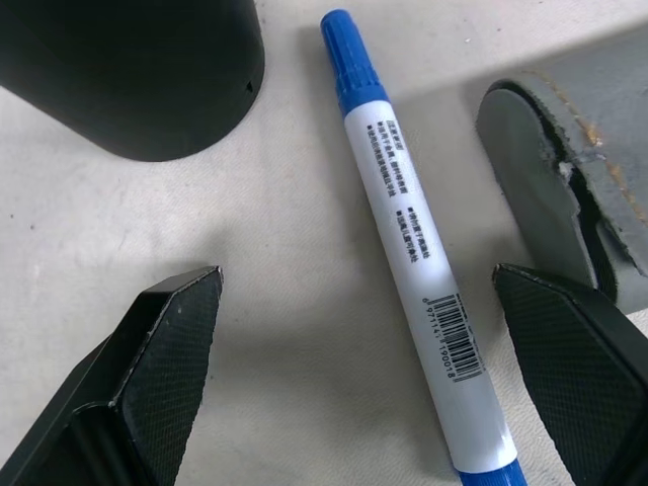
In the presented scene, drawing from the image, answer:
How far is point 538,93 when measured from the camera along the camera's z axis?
0.085 m

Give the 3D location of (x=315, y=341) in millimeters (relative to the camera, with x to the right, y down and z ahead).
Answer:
(-2, 25, 101)

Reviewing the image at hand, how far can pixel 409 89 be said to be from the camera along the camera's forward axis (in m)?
0.117

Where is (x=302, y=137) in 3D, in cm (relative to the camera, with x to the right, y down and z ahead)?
(-0.6, -3.1, 11.5)

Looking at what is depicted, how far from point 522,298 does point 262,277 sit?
63mm

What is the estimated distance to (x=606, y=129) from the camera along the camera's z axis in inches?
3.16

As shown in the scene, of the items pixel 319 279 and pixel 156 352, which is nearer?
pixel 156 352

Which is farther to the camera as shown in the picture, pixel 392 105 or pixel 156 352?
pixel 392 105

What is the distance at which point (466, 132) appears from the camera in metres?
0.113

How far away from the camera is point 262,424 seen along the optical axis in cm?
9.7

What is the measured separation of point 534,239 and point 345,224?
47 millimetres

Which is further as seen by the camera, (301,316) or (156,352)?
(301,316)

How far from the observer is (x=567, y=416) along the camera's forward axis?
72 mm

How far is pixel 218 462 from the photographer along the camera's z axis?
0.316 feet

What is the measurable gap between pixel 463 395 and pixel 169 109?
0.304 feet

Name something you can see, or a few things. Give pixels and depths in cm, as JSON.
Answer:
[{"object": "blue-capped marker", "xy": [411, 238], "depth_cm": 9.2}]

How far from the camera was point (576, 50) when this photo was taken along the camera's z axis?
0.116 m

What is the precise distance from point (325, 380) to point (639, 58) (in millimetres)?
103
